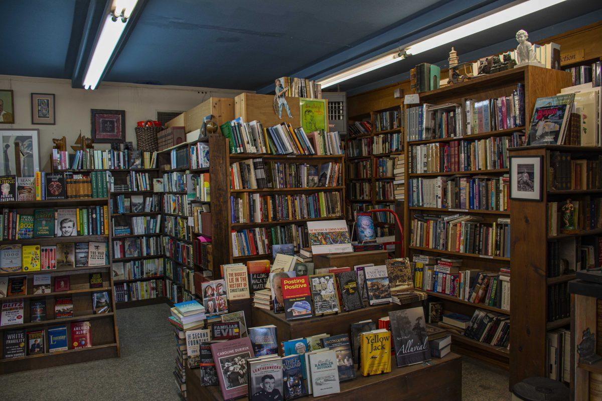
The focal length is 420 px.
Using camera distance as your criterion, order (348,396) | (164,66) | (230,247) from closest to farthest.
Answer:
(348,396) → (230,247) → (164,66)

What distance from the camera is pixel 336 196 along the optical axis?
4824 millimetres

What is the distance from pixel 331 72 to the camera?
628 cm

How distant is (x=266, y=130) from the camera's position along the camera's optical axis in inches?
173

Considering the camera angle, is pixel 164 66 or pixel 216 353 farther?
pixel 164 66

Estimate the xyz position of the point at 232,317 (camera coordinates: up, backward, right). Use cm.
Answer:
(-77, -278, -46)

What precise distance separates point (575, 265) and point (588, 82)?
94.6 inches

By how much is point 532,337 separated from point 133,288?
5400 mm

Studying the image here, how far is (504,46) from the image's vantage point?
5.62 m

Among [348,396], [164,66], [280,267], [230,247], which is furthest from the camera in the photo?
[164,66]

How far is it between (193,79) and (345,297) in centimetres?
561

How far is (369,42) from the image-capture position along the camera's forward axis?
18.3 feet

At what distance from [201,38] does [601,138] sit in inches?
167

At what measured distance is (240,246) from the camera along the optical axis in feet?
14.1

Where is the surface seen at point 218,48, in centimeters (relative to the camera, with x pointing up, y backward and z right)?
(199, -552, -108)

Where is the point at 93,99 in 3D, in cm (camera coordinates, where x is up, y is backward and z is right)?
(164, -687, -338)

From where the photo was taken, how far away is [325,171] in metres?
4.70

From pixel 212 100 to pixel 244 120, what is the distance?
0.65 meters

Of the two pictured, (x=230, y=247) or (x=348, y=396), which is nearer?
(x=348, y=396)

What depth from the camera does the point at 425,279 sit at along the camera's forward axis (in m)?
4.19

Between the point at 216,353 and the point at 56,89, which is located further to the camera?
the point at 56,89

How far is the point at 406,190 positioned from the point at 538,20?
8.43 feet

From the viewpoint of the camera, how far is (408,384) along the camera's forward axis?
2521mm
